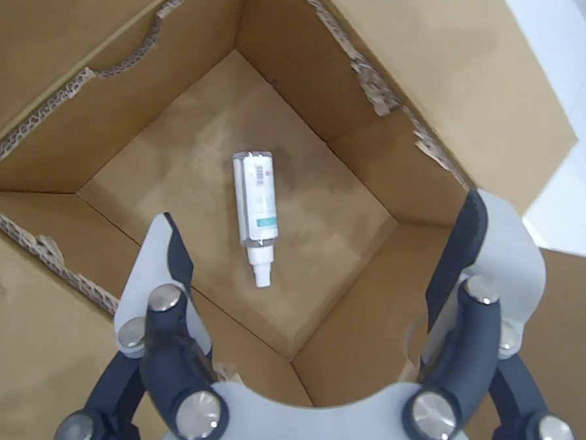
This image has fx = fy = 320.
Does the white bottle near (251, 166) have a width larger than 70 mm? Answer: No
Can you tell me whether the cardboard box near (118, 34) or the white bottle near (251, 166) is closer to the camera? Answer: The cardboard box
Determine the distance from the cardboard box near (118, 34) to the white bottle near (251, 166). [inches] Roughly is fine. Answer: 6 in
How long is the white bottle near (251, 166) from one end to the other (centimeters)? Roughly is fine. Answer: 14 cm
